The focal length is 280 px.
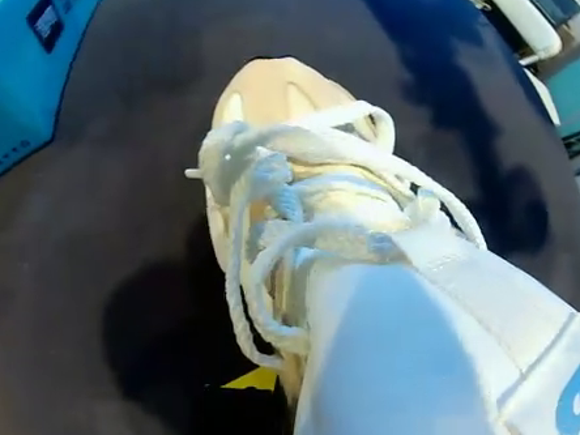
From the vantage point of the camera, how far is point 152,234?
0.16 metres

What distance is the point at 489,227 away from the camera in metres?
0.20

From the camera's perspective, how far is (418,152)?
20.3cm

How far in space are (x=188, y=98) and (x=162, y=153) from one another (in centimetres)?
4.9

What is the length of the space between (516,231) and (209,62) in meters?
0.32

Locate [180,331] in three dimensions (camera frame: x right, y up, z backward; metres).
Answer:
(-0.068, -0.067, -0.150)

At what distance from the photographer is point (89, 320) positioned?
5.60 inches

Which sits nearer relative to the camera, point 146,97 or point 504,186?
point 146,97

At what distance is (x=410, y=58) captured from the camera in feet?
0.77

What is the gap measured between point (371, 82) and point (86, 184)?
242mm

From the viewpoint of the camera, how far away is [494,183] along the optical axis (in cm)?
21.0

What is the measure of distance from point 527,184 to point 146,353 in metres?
0.38

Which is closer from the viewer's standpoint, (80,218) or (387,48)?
(80,218)

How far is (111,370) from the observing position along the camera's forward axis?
13.6 centimetres

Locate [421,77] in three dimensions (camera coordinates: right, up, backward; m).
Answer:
(0.126, 0.144, -0.228)

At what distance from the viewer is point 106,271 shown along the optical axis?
0.501 ft

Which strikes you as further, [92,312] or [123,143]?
[123,143]
